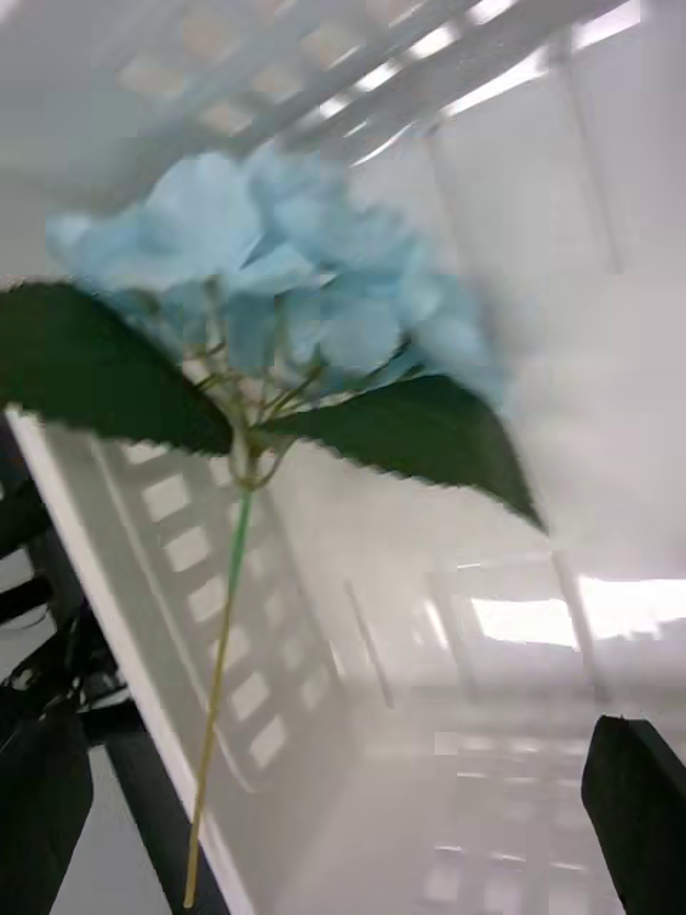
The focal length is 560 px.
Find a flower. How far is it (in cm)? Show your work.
Position in the image: (272, 249)
Opposite edges: (260, 374), (308, 156)
Apparent size = sqrt((308 - 260)^2 + (374 - 156)^2) = 223 px
Physical size ≈ 7.3 cm
Distance from the camera = focal length * physical size / apparent size = 560 * 7.3 / 223 = 18.3 cm
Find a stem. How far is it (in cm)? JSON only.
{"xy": [239, 541], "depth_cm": 23.0}
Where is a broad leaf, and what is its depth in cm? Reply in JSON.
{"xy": [65, 353], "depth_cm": 17.3}
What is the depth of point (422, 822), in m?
0.267
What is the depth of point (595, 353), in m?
0.211
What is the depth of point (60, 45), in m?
0.162
